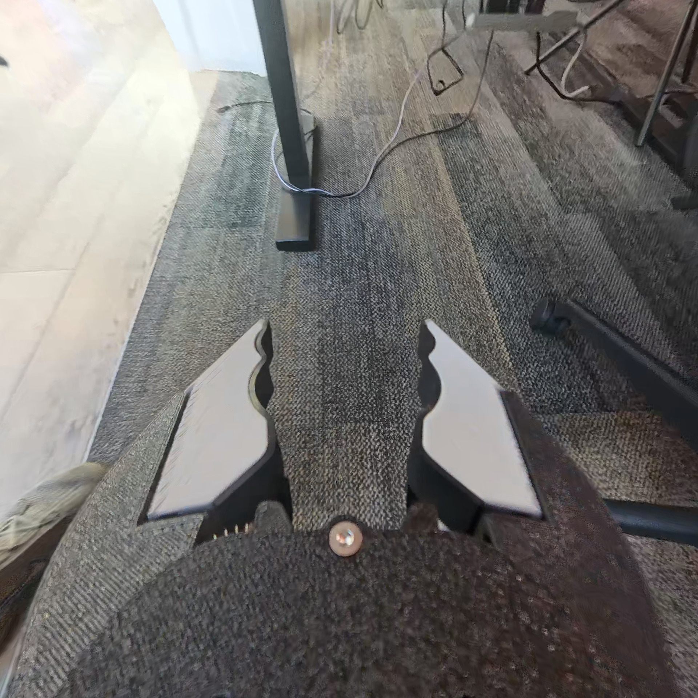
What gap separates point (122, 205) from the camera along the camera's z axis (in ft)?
2.461

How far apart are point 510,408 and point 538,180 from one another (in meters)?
0.973

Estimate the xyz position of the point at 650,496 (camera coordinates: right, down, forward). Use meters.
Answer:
(0.453, 0.221, 0.441)

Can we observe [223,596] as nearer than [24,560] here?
Yes

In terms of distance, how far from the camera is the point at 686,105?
3.042 ft

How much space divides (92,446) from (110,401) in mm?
75

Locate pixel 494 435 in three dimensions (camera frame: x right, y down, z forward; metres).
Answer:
(0.038, 0.022, 0.076)

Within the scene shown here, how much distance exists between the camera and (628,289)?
61.8cm

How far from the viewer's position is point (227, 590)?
45 millimetres

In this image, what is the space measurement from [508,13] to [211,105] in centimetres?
89.9

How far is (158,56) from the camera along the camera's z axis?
1174 millimetres

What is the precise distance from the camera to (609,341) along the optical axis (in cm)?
42.4

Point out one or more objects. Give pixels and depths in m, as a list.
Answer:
- caster (548, 321): 0.533 m
- black desk leg (287, 105): 0.631 m

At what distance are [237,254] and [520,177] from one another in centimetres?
77.6

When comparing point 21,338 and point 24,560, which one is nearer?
point 24,560

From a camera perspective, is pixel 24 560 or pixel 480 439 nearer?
pixel 480 439

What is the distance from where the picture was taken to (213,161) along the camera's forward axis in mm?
843

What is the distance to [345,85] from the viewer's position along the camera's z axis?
1.063 meters
